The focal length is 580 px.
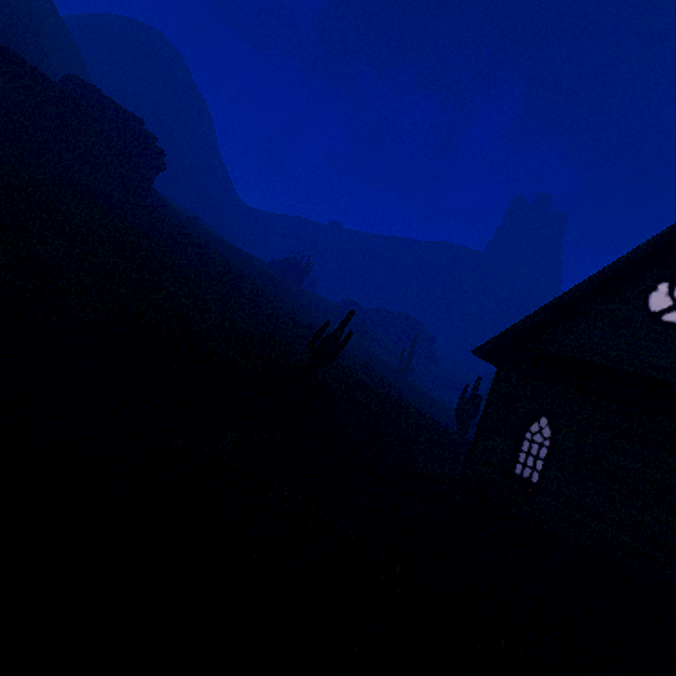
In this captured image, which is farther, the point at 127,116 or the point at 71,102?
the point at 127,116

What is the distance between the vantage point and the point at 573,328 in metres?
17.4

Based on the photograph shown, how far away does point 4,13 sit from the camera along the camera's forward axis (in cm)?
5028

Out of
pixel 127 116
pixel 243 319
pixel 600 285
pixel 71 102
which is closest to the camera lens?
pixel 600 285

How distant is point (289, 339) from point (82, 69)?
57725 millimetres

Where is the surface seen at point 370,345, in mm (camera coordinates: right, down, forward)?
(4127, 506, 73670)

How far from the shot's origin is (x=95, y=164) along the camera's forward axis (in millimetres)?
35468

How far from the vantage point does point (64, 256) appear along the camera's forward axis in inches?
711

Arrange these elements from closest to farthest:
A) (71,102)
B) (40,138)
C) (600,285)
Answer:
(600,285) < (40,138) < (71,102)

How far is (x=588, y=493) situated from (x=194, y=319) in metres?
12.8

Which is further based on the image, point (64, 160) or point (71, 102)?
point (71, 102)

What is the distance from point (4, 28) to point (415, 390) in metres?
49.7

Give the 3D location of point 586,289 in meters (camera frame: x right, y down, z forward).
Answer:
(7.23, -1.48, 16.70)

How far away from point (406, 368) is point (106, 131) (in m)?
34.4

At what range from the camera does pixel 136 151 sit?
135 feet

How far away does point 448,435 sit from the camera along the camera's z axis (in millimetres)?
29823

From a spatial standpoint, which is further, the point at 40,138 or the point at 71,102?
the point at 71,102

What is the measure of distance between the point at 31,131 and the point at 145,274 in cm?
1451

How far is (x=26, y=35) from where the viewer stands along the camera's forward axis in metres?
51.9

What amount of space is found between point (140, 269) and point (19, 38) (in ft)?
140

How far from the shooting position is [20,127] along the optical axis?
96.0ft

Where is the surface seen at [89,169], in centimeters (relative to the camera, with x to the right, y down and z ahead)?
(-1533, -1049, 3492)

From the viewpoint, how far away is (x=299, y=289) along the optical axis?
69.2 meters
